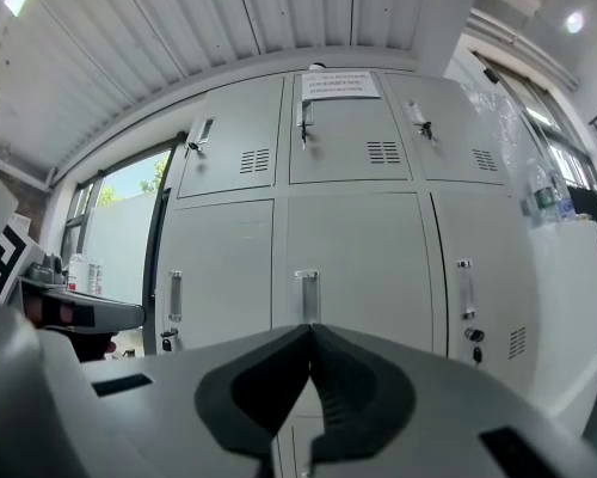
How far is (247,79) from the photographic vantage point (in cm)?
112.7

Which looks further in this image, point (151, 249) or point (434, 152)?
point (151, 249)

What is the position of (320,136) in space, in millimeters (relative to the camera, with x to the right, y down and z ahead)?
(49, -236, 381)

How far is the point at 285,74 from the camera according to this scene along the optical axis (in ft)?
1.527

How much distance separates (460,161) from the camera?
0.314m

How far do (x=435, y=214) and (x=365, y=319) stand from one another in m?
0.245

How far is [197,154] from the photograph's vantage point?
43.1cm

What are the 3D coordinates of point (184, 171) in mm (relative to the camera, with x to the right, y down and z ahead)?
(-305, -178, 424)

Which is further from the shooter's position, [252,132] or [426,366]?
[252,132]

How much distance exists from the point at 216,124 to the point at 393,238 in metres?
0.546

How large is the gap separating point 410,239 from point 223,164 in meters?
0.441

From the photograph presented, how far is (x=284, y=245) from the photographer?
33.3 cm

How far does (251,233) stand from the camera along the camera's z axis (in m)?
0.349

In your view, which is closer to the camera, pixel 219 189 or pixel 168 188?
pixel 219 189

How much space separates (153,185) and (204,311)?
180.7cm

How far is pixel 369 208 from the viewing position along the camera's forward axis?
0.323m

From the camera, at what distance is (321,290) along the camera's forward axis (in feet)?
0.995

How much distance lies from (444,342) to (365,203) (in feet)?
0.984

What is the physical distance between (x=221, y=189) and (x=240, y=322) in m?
0.284

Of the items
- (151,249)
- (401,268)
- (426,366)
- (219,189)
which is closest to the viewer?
(426,366)

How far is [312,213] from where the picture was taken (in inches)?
13.36

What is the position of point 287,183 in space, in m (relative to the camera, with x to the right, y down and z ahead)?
(-0.024, -0.115, 0.364)

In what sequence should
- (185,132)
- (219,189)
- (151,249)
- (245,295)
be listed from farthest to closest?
(185,132) > (151,249) > (219,189) > (245,295)
